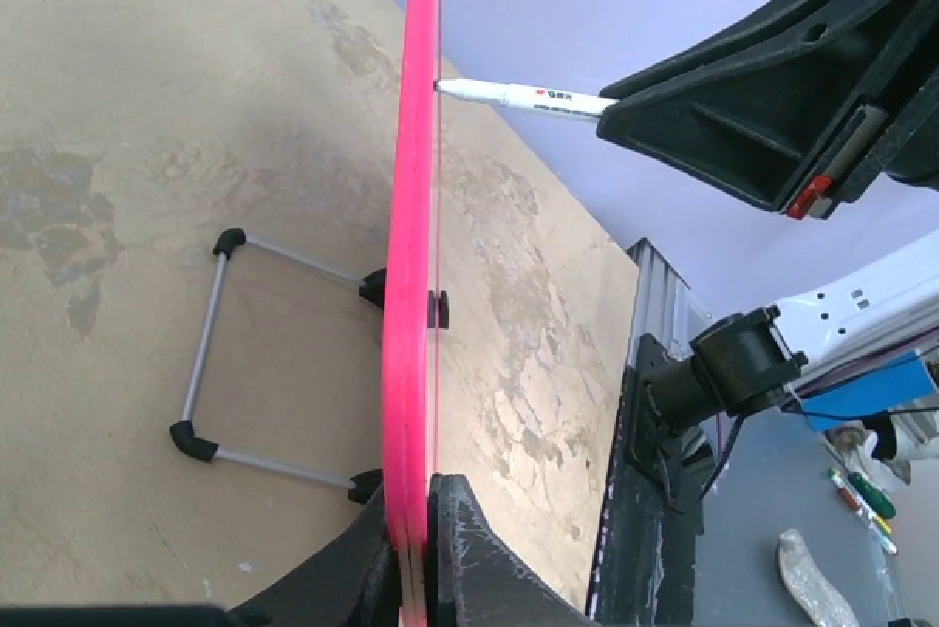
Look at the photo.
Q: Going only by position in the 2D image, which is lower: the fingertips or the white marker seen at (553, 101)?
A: The fingertips.
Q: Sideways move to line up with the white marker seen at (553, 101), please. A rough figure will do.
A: Right 4 centimetres.
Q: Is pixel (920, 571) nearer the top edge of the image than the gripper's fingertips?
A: No.
